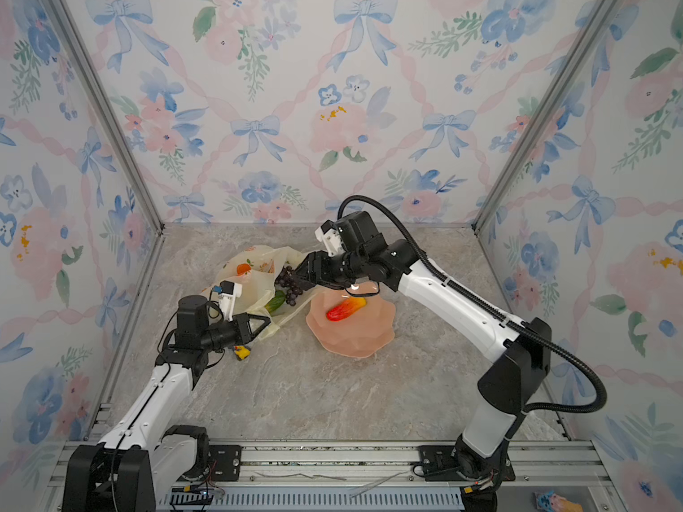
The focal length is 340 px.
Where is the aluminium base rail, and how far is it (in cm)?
(237, 476), 73.8 cm
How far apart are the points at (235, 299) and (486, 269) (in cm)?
87.9
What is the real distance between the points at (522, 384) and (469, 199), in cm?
91.5
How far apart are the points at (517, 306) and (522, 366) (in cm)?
76.3
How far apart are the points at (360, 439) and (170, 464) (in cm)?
44.2
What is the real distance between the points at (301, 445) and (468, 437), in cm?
36.5
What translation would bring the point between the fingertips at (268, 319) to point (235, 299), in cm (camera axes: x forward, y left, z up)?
-5.3, 7.0, 5.5
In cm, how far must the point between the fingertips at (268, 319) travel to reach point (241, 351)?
15.9
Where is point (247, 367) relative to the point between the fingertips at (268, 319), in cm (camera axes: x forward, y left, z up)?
8.9, 6.6, -14.4
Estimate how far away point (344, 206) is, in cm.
69.9
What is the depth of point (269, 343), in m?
0.95
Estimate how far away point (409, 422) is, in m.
0.82
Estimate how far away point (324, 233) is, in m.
0.75
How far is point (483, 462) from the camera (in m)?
0.64
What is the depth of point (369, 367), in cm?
90.9
